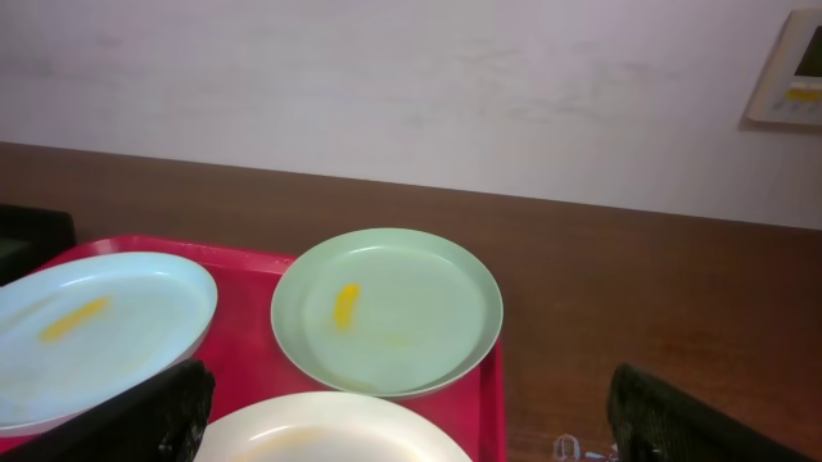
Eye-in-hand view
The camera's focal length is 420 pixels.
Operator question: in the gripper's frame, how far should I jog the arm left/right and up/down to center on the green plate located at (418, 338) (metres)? 0.007m right / 0.147m down
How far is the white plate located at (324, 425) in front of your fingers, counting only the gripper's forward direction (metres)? 0.109m
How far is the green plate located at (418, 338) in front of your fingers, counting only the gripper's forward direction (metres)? 0.197m
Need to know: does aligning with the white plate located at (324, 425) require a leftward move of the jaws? Yes
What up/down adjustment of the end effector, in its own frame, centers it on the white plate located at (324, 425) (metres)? 0.143m down
